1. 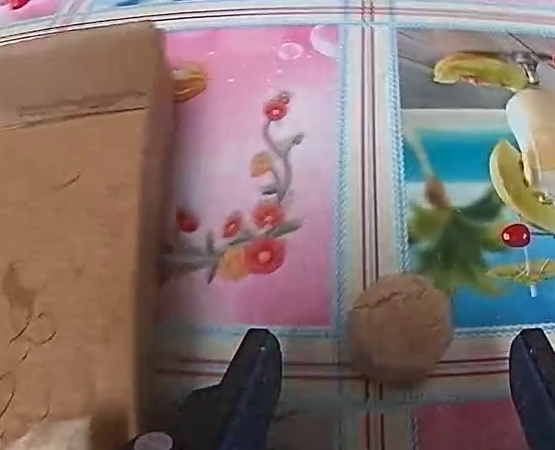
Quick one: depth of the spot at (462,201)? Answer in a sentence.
It's roughly 162 mm from the lens.

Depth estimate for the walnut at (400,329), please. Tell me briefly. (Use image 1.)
About 128 mm from the camera.

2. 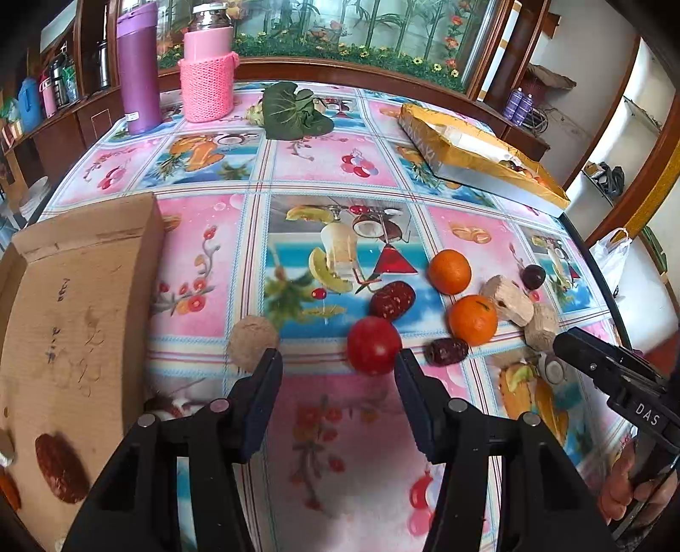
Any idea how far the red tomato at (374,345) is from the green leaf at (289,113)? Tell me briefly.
About 282 mm apart.

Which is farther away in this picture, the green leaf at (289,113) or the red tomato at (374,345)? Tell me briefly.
the green leaf

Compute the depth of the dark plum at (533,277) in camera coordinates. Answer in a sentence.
It's 199 mm away.

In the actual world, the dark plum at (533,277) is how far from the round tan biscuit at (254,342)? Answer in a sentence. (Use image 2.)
I'd say 243 mm.

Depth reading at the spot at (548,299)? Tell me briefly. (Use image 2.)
Looks like 208 mm.

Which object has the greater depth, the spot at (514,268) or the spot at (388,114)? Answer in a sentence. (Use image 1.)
The spot at (388,114) lies farther out.

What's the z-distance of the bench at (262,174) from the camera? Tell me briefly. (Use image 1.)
Roughly 177 mm.

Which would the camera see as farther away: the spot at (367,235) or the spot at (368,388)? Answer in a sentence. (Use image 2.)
The spot at (367,235) lies farther out.

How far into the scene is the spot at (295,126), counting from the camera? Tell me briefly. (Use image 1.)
186 mm or so.

